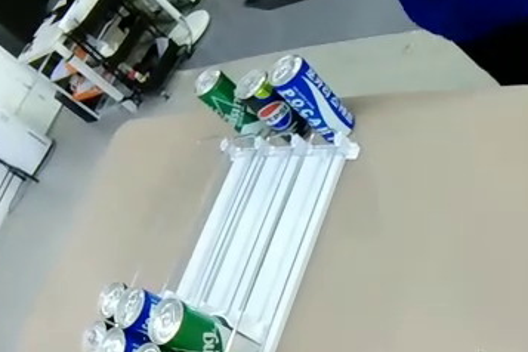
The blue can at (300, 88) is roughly 0.049m across.
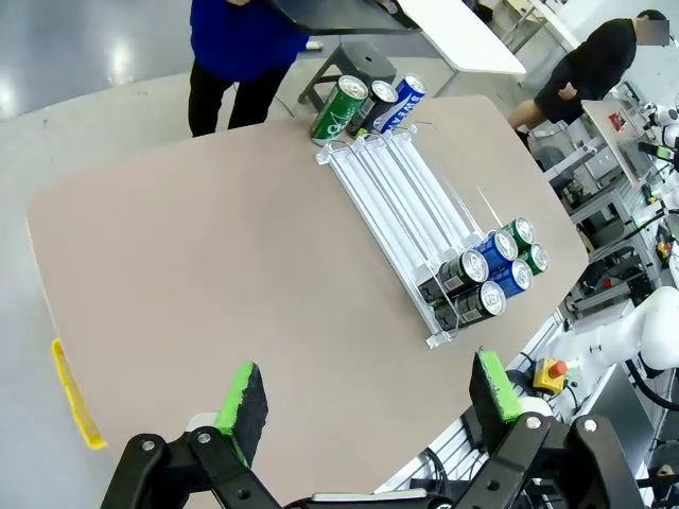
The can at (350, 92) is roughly 0.050m across.
